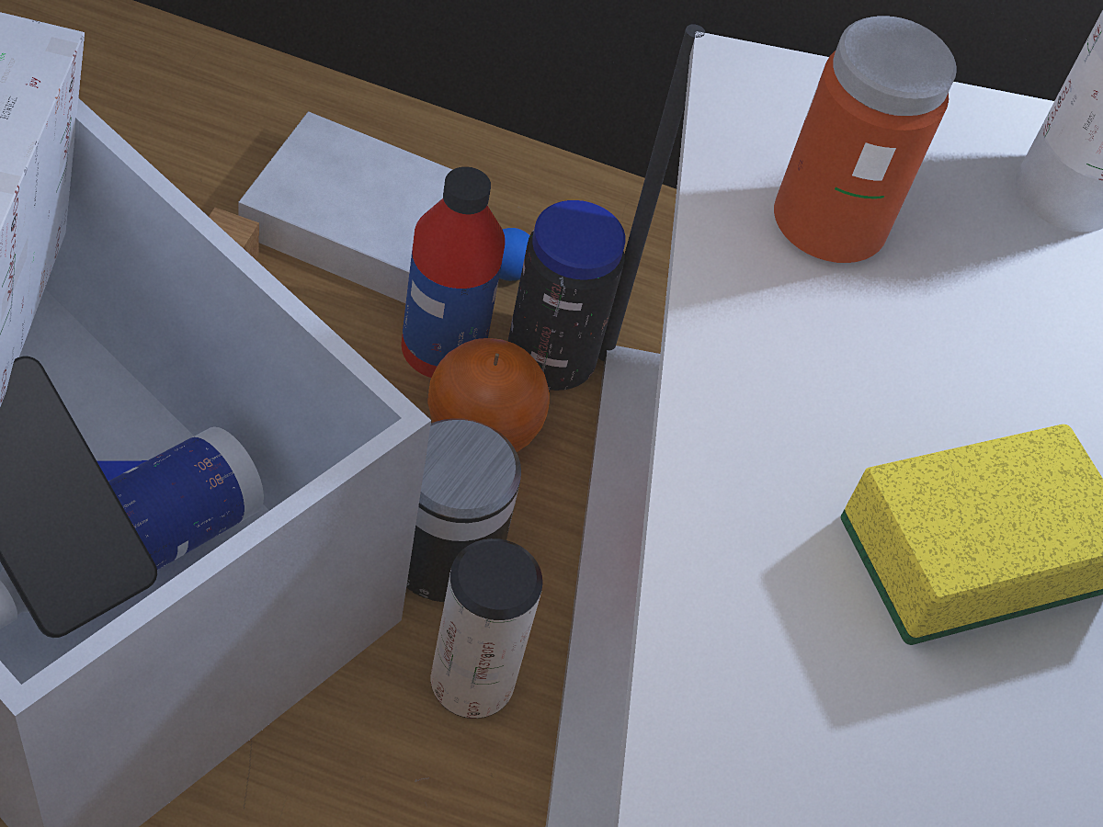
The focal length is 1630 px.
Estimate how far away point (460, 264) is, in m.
1.07
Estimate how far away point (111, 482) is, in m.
0.97
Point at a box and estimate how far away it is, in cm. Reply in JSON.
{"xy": [345, 203], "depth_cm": 120.6}
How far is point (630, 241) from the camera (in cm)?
110.0
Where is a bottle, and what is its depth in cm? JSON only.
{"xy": [452, 272], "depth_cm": 107.5}
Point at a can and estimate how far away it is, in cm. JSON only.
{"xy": [484, 627], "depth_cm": 91.9}
